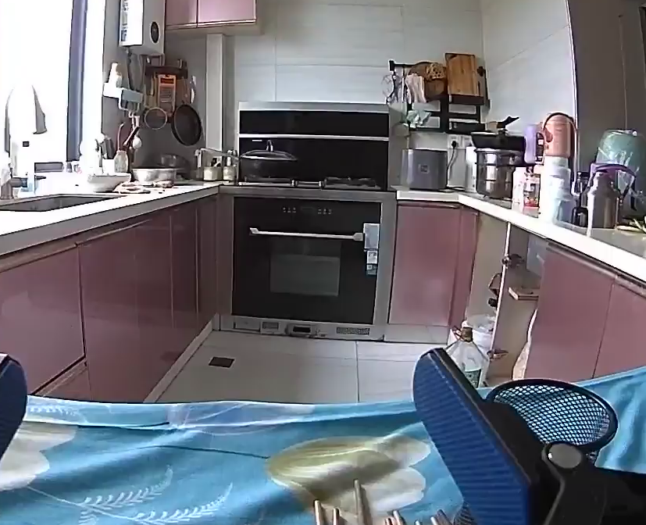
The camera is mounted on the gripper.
Is the surface at column 219, row 65 nearer to the camera than the surface at column 563, row 166, or the other way round?
Answer:
surface at column 563, row 166
How much distance separates the camera from the surface at column 295, row 46 in m? Leave out the unit.
Answer:
2.73
how far the surface at column 318, row 57 from the surface at column 563, row 166
In m, please. Leave out the unit.
Answer:
1.70
the surface at column 471, row 470 vs the surface at column 318, row 57, which is further away
Answer:
surface at column 318, row 57
Estimate the distance between the camera and the surface at column 264, row 41. In m, please. Leave out the unit.
Answer:
2.73
How far into the scene is the surface at column 23, row 219, counting from the camera in m? Leave out the unit.
Answer:
0.93
